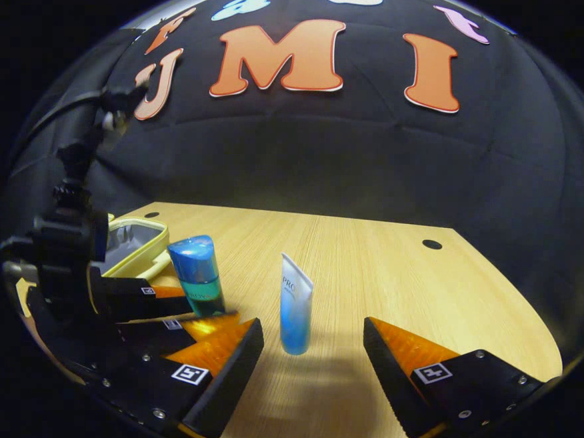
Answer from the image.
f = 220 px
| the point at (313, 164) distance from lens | 534 mm |
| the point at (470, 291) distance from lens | 260 mm |
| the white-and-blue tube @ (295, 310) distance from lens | 165 mm |
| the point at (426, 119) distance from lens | 394 mm |
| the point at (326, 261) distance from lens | 391 mm |
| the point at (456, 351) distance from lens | 155 mm |
